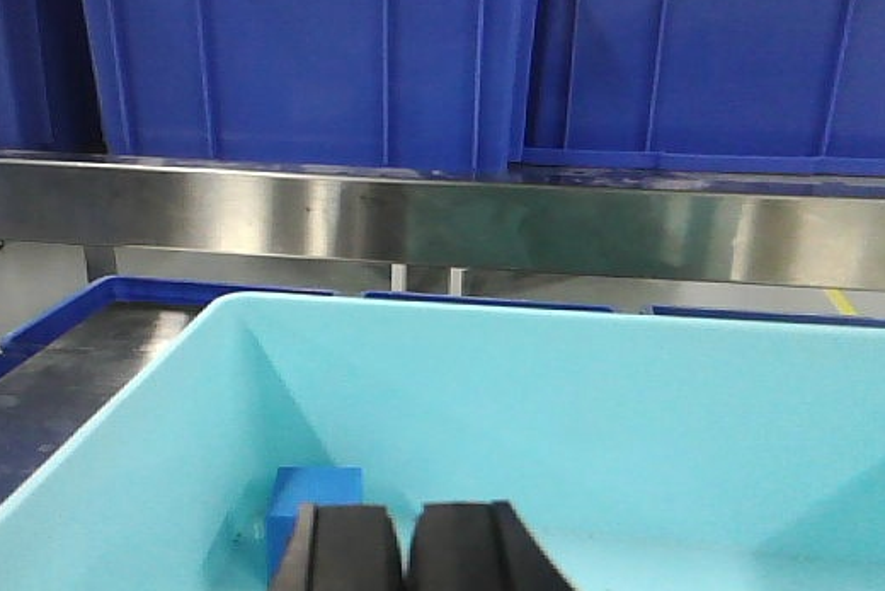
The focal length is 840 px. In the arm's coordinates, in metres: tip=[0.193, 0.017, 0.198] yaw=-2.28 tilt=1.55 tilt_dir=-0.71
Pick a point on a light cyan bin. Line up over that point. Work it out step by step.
Light cyan bin: pixel (77, 530)
Going straight down, the gripper lands at: (403, 540)
Offset right in the image ≈ -0.090 m
Offset up in the image ≈ 0.100 m
Image right, in the arm's axes = (cos(yaw), sin(yaw)) = (cos(-2.28), sin(-2.28)) = (-0.651, -0.759)
Image up, in the arm's axes = (-sin(yaw), cos(yaw)) = (0.759, -0.651)
Move = offset right × image right + offset up × image up = -0.090 × (-0.651, -0.759) + 0.100 × (0.759, -0.651) = (0.134, 0.003) m
Target = tip + move = (0.193, 0.017) + (0.134, 0.003) = (0.327, 0.020) m
Distance to move = √(0.134² + 0.003²) = 0.134 m
Already lined up (within 0.02 m)? 0.134 ≥ 0.02, so no
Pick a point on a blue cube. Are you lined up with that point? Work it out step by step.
Blue cube: pixel (314, 486)
Going straight down, the gripper lands at: (403, 540)
Offset right in the image ≈ -0.033 m
Offset up in the image ≈ 0.183 m
Image right, in the arm's axes = (cos(yaw), sin(yaw)) = (cos(-2.28), sin(-2.28)) = (-0.651, -0.759)
Image up, in the arm's axes = (-sin(yaw), cos(yaw)) = (0.759, -0.651)
Move = offset right × image right + offset up × image up = -0.033 × (-0.651, -0.759) + 0.183 × (0.759, -0.651) = (0.160, -0.094) m
Target = tip + move = (0.193, 0.017) + (0.160, -0.094) = (0.353, -0.077) m
Distance to move = √(0.160² + (-0.094)²) = 0.186 m
Lined up (within 0.02 m)? 0.186 ≥ 0.02, so no
